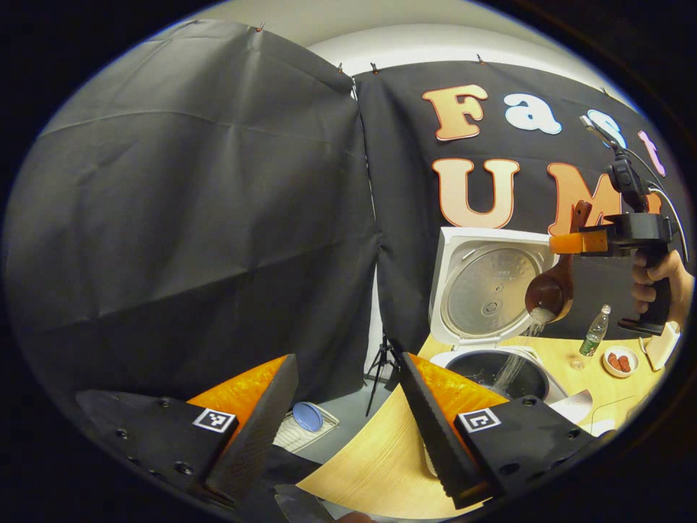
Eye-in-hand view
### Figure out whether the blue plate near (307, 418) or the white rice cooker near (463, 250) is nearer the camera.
white rice cooker

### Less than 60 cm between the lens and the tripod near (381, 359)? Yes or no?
no

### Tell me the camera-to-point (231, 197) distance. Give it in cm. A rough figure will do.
45

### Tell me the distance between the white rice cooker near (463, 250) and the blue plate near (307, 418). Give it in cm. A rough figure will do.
120

